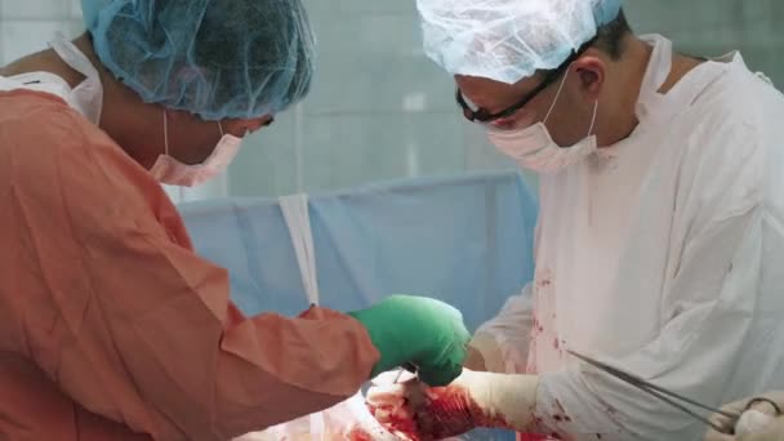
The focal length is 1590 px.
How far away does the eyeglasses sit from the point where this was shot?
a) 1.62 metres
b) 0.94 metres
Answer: a)
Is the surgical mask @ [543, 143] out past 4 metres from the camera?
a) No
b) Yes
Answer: a)
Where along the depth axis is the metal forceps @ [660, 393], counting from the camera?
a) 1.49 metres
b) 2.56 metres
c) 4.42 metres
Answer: a)
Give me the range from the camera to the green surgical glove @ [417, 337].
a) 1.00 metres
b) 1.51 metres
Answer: b)
